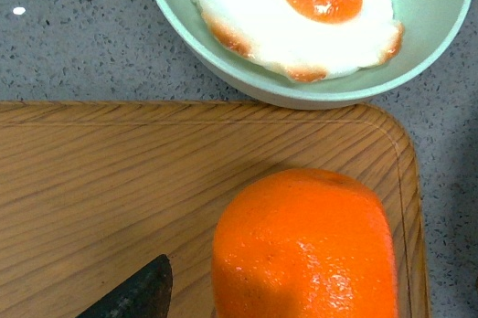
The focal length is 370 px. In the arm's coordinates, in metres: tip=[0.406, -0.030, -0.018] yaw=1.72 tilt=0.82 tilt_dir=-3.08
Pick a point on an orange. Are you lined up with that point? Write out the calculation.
Orange: at (304, 280)
Where the gripper would land if lowered straight down: (324, 270)
Offset right in the image ~ -0.005 m
Offset up in the image ~ -0.002 m
Image right, in the arm's axes = (cos(yaw), sin(yaw)) = (cos(1.72), sin(1.72)) = (-0.149, 0.989)
Image up, in the arm's axes = (-sin(yaw), cos(yaw)) = (-0.989, -0.149)
Move = offset right * image right + offset up * image up = -0.005 * (-0.149, 0.989) + (-0.002) * (-0.989, -0.149) = (0.003, -0.005) m
New position = tip + move = (0.406, -0.030) + (0.003, -0.005) = (0.409, -0.035) m
Distance to move = sqrt(0.003**2 + (-0.005)**2) = 0.006 m
Lined up (within 0.02 m)? 0.006 < 0.02, so yes
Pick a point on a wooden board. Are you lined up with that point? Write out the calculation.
Wooden board: at (108, 186)
Where the gripper would land if lowered straight down: (324, 270)
Offset right in the image ~ -0.082 m
Offset up in the image ~ 0.040 m
Image right, in the arm's axes = (cos(yaw), sin(yaw)) = (cos(1.72), sin(1.72)) = (-0.149, 0.989)
Image up, in the arm's axes = (-sin(yaw), cos(yaw)) = (-0.989, -0.149)
Move = offset right * image right + offset up * image up = -0.082 * (-0.149, 0.989) + 0.040 * (-0.989, -0.149) = (-0.027, -0.087) m
New position = tip + move = (0.406, -0.030) + (-0.027, -0.087) = (0.379, -0.117) m
Distance to move = sqrt((-0.027)**2 + (-0.087)**2) = 0.091 m
Lined up (within 0.02 m)? 0.091 >= 0.02, so no
